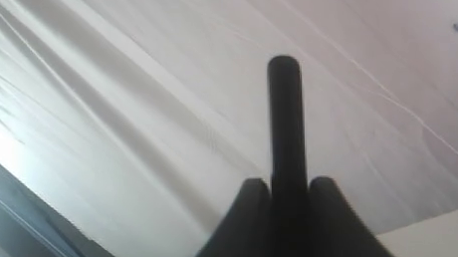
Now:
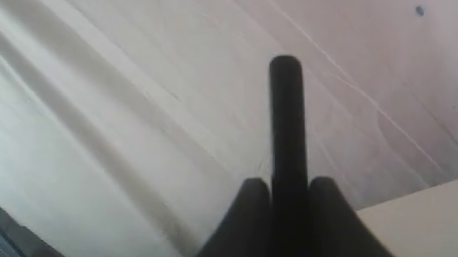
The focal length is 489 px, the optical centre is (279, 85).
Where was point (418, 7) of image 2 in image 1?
[455, 25]
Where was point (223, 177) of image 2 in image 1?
hidden
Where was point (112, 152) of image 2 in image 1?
[169, 170]
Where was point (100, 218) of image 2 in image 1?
[161, 232]
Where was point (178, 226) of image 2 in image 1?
hidden
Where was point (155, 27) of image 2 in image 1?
[203, 52]
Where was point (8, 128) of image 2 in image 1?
[75, 148]
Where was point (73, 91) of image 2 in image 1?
[131, 113]
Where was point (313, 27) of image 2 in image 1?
[352, 47]
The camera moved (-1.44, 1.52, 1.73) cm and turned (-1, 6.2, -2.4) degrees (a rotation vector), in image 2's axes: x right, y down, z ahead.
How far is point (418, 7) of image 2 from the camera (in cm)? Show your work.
Match in image 1: (455, 25)
Lens distortion: small
With the camera's turn undone = (455, 25) rotated by (1, -6.2, 2.4) degrees = (400, 25)
Shift in x = 400 - 418 = -18 px
Pixels from centre = 400 - 279 = 121 px
Depth = (focal length × move right - pixels from centre × move ahead) / shift = (489 × (-1.44) - 121 × 1.73) / (-18) = (-704.16 - 209.33) / (-18) = -913.49 / (-18) = 50.7 cm
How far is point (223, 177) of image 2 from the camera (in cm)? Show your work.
Match in image 1: hidden, so can't triangulate
Estimated depth ≈ 94.3 cm
